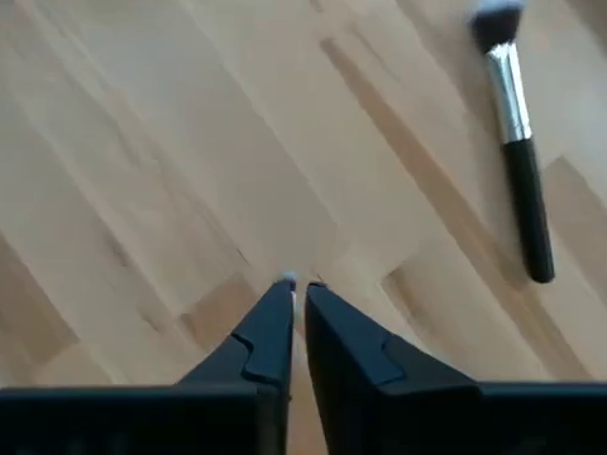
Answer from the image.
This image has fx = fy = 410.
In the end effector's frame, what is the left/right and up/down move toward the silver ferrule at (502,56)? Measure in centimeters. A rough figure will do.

Go 10 centimeters right and 6 centimeters up.

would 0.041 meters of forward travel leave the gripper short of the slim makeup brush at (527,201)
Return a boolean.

true

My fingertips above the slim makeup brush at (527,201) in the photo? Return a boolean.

False.

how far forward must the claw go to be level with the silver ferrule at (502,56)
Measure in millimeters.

110 millimeters.

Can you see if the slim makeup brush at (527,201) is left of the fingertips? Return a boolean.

false

